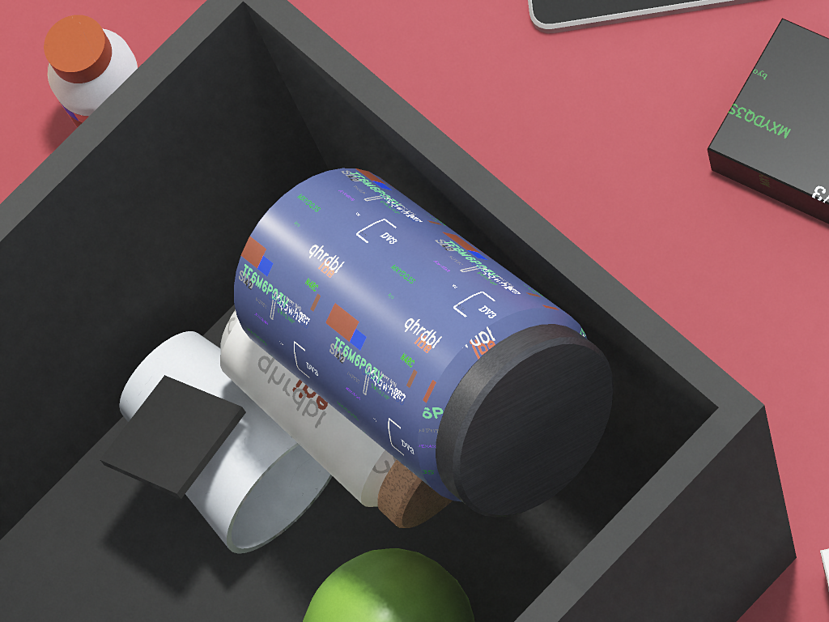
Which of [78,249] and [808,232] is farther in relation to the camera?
[808,232]

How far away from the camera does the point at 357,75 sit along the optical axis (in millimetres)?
1288

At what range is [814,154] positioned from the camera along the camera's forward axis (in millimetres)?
1448

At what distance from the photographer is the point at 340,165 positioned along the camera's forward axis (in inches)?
56.89

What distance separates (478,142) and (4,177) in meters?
0.24

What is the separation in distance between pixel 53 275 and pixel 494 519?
0.24 meters

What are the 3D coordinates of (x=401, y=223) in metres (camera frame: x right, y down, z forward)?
(-0.005, -0.035, 1.253)

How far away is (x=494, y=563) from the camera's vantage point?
1.43 meters

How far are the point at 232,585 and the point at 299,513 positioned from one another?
0.05m

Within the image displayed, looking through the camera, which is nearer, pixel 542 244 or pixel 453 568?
pixel 542 244

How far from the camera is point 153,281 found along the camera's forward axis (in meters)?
1.42

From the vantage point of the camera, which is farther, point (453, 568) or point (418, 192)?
point (453, 568)

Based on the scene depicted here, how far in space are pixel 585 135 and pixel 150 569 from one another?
11.70 inches

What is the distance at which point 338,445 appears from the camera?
134.1cm

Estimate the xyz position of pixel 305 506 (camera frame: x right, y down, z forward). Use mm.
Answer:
(-51, 92, 1453)

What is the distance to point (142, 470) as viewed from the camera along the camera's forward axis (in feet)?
4.54

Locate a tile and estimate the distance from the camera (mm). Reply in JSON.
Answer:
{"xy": [172, 436], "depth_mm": 1390}

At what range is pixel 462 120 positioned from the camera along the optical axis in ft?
4.97
